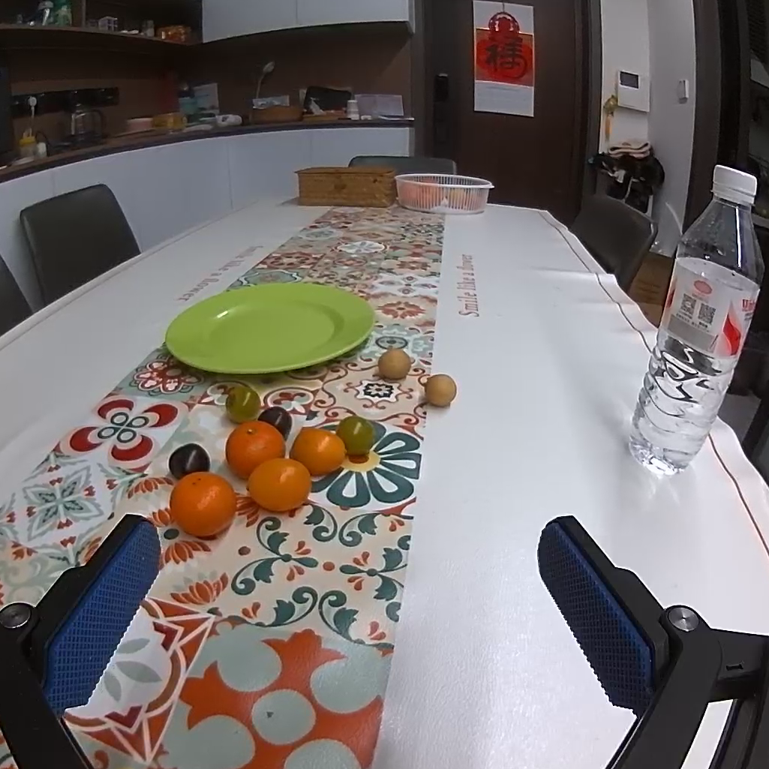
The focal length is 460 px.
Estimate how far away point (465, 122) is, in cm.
218.0
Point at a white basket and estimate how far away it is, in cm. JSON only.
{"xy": [427, 193], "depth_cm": 109.0}
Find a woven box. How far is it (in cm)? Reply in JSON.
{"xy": [323, 187], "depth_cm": 116.3}
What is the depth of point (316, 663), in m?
0.190
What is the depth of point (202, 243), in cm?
88.6
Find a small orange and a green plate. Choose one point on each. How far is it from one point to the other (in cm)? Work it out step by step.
Small orange: pixel (277, 485), depth: about 26.8 cm
Green plate: pixel (265, 328), depth: about 49.4 cm
Gap across the image: about 12.7 cm
Depth gap = 49.4 - 26.8 = 22.6 cm
Distance = sqrt(gap across the image^2 + depth gap^2) = sqrt(12.7^2 + 22.6^2) = 25.9 cm
